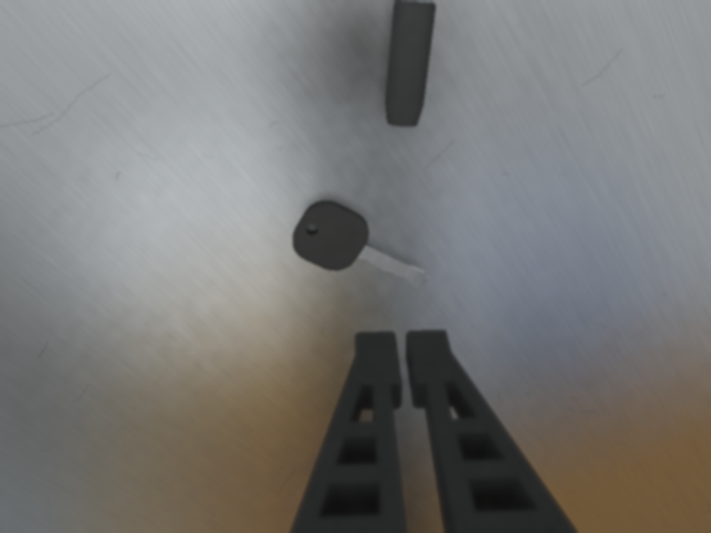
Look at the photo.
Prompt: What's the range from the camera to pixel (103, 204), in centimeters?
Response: 19.4 centimeters from the camera.

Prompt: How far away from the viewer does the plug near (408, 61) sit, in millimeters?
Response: That's 163 millimeters.

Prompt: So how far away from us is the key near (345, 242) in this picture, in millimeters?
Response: 201 millimeters or so.

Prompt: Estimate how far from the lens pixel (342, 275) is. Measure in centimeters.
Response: Maybe 21.2 centimeters.

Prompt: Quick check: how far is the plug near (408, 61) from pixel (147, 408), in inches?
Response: Somewhere around 6.9 inches.

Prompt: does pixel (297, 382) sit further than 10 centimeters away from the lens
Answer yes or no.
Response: Yes

